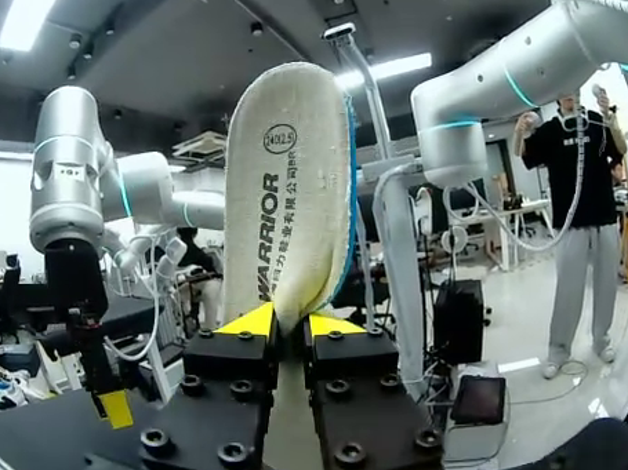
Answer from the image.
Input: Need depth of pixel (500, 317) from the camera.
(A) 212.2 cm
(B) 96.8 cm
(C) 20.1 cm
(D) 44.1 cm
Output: (A) 212.2 cm
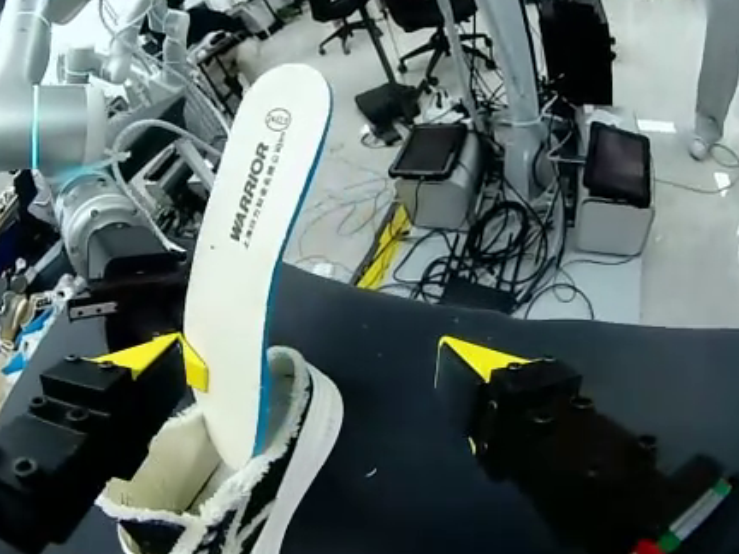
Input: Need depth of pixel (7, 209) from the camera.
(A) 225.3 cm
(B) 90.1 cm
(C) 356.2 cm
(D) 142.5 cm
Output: (A) 225.3 cm
